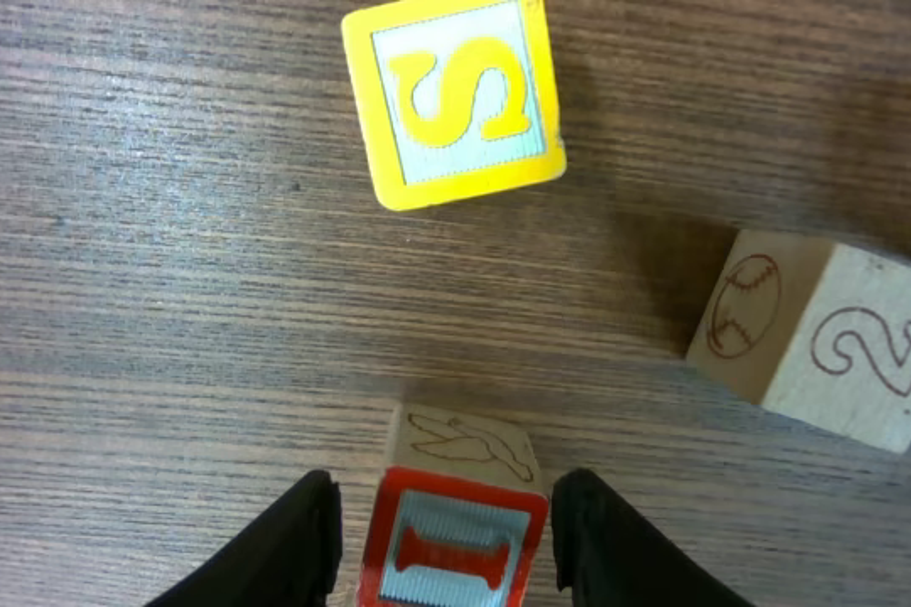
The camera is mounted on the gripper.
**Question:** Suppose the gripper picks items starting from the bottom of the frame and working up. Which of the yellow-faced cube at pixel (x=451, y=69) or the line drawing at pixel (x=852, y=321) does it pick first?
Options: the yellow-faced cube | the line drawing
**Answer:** the line drawing

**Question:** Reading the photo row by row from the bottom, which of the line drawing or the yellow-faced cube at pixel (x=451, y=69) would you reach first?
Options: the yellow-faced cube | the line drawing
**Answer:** the line drawing

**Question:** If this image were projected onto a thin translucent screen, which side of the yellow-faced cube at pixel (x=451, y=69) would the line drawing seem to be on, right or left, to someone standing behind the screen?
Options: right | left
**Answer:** left

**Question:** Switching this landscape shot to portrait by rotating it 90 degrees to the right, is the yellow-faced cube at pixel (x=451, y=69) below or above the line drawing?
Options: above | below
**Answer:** above

